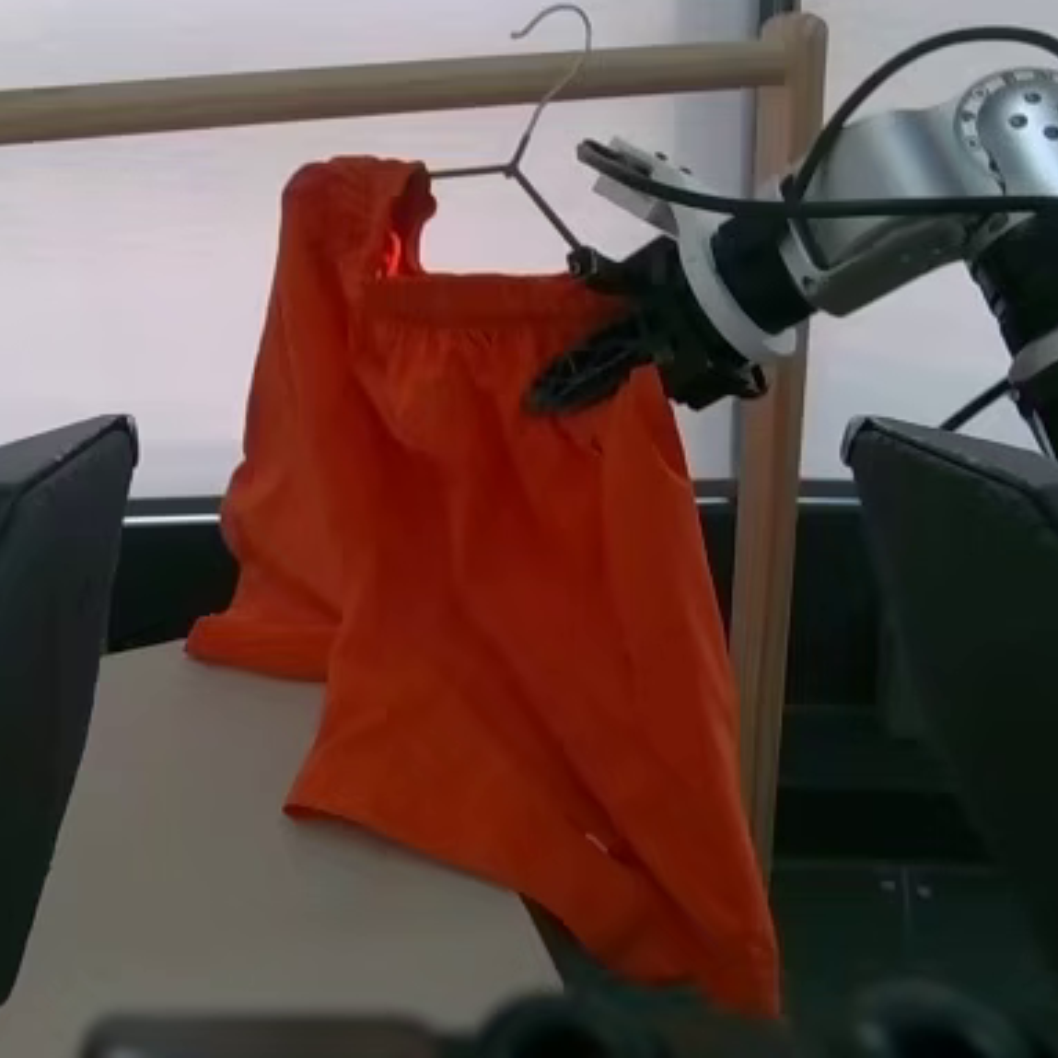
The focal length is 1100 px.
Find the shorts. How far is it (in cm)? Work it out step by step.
Pixel: (484, 559)
Edges: (376, 159), (495, 882)
Apparent size = sqrt((495 - 376)**2 + (882 - 159)**2) = 733 px
Physical size ~ 37.6 cm
Distance = focal length * physical size / apparent size = 1100 * 37.6 / 733 = 56.4 cm
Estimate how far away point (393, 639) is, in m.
0.560
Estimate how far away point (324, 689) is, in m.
0.557
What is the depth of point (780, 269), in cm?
41.8
